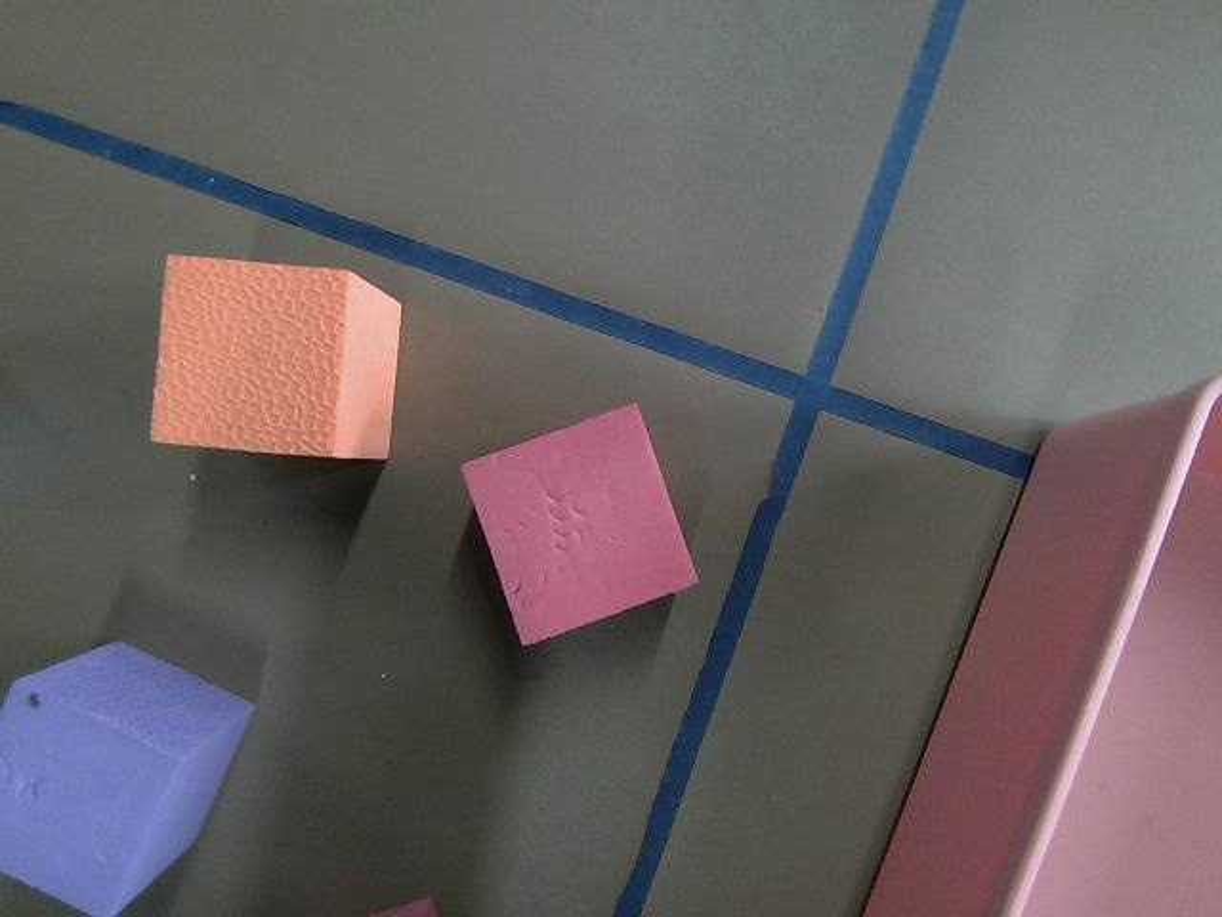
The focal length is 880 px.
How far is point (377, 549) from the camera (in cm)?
34.0
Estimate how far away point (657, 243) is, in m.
0.34
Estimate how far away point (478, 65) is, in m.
0.34
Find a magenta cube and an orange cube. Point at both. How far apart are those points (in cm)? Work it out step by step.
Magenta cube: at (575, 511), depth ≈ 28.1 cm
Orange cube: at (277, 354), depth ≈ 28.0 cm
Offset across the image ≈ 10.7 cm
Depth offset = 28.1 - 28.0 = 0.1 cm
Distance = √(offset across the image² + depth offset²) = √(10.7² + 0.1²) = 10.7 cm
